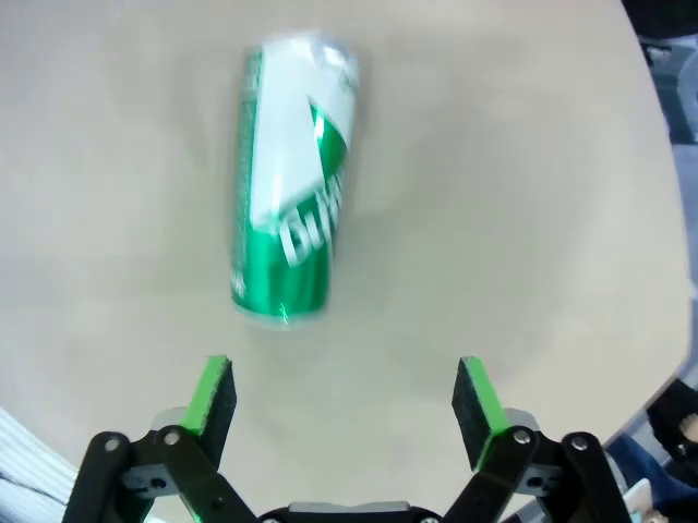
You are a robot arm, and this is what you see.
**what is the distance from camera to the counter at (x=502, y=218) minus the distance to the spot at pixel (x=480, y=506)
1) 81 mm 2) 174 mm**
2

**Less than 360 mm between the lens and the spot at pixel (x=317, y=220)?
1) Yes 2) No**
1

**What is the direct line distance between the spot at pixel (x=298, y=476) and the counter at (x=502, y=218)?
1) 151 mm 2) 257 mm**
2

**Which lies at the greater depth: the spot at pixel (x=200, y=142) or the spot at pixel (x=298, y=476)?
1) the spot at pixel (x=298, y=476) 2) the spot at pixel (x=200, y=142)**
1

**Tell which is farther away: the spot at pixel (x=603, y=173) or the spot at pixel (x=218, y=144).
1) the spot at pixel (x=218, y=144) 2) the spot at pixel (x=603, y=173)**
2

**How far from the camera would you say the spot at pixel (x=363, y=477) is?
1) 166 mm 2) 313 mm**
2

**Measure how far the spot at pixel (x=218, y=144) and the spot at pixel (x=480, y=506) are from each other.
1) 193 mm 2) 114 mm**
1

